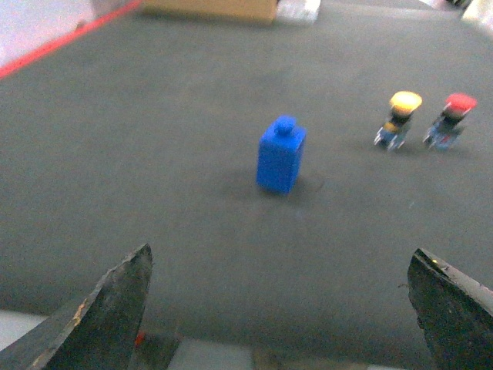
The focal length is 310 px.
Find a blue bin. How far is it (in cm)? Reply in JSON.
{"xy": [281, 146], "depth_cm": 35.6}
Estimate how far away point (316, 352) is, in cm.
27.1
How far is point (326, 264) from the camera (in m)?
0.327
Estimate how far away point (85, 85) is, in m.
0.614
